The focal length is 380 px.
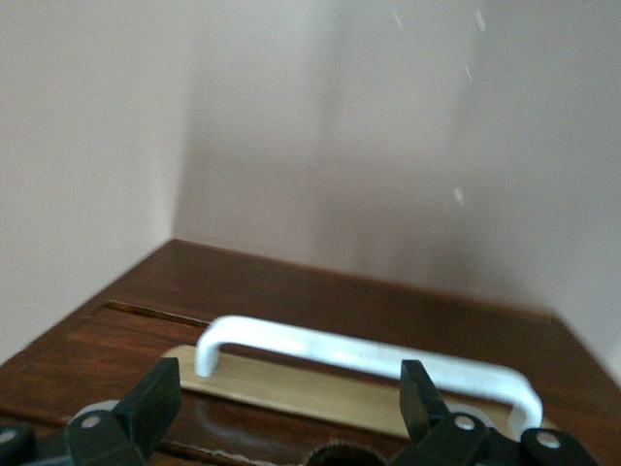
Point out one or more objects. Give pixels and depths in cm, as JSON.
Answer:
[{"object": "white bar handle", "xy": [369, 354], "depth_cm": 18.2}]

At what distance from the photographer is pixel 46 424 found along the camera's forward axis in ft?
0.538

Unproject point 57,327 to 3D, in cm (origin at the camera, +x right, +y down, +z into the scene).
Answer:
(-15.3, 5.4, 22.3)

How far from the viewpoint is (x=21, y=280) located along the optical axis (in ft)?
1.256

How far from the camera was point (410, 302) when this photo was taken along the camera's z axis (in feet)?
1.018

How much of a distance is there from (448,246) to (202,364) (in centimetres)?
21.7

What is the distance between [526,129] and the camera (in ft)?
0.905

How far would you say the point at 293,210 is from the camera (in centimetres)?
32.0

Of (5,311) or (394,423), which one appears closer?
(394,423)

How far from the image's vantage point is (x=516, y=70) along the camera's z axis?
0.863ft

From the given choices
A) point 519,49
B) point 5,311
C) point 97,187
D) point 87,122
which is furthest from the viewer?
point 5,311

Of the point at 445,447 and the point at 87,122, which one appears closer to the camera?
the point at 445,447

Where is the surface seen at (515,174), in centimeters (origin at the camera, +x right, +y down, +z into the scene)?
(15.6, -4.8, 28.8)

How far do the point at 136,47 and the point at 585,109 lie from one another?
33.7 cm

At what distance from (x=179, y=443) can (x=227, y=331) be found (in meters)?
0.052

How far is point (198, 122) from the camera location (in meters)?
0.304

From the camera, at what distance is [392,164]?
0.974 feet

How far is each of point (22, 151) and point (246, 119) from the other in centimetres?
21.0
